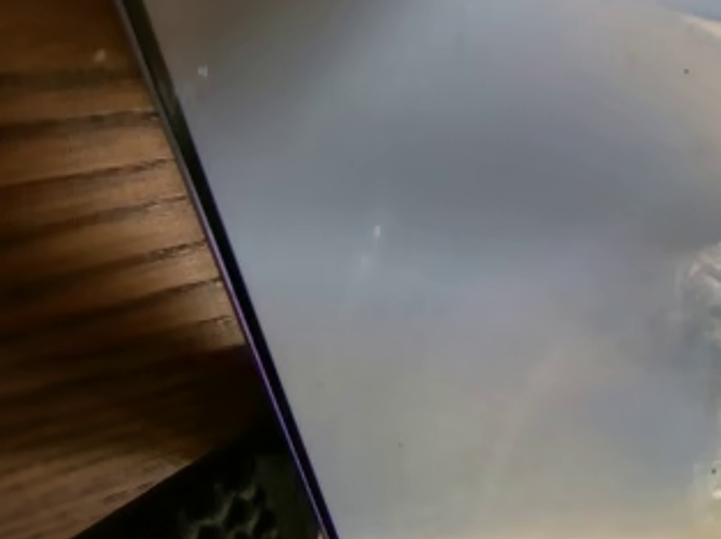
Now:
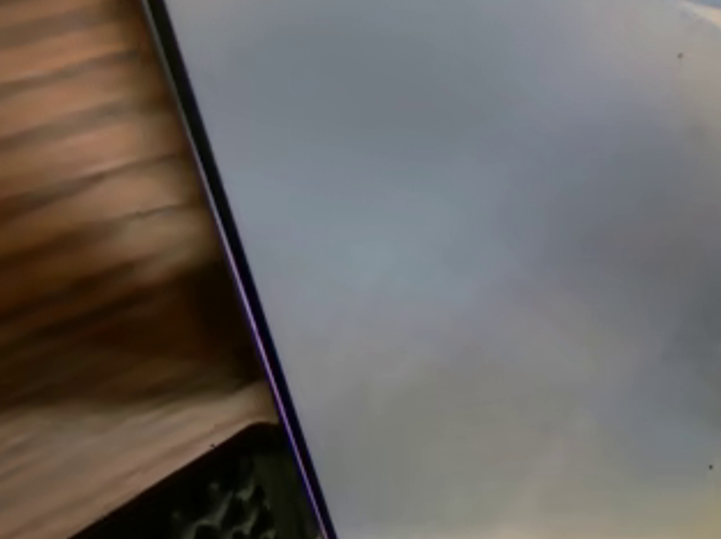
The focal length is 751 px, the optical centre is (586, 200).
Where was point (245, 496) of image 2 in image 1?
on the gripper
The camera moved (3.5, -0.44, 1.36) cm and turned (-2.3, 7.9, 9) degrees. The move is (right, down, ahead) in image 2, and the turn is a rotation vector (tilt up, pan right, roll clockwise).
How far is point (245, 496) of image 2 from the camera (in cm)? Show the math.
Match in image 1: it moves with the camera, so can't triangulate
Depth by eye ~ 7.9 cm
